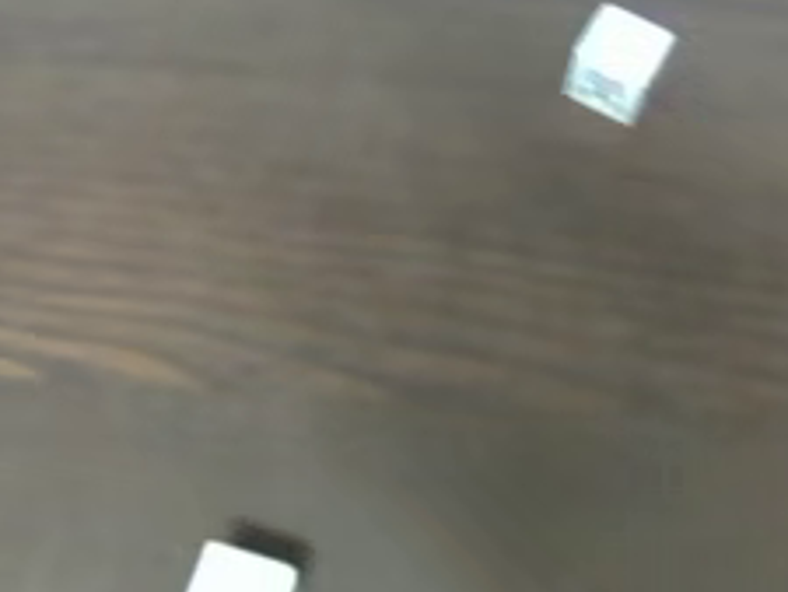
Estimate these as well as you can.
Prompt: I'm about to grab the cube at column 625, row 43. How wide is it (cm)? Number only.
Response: 3.5

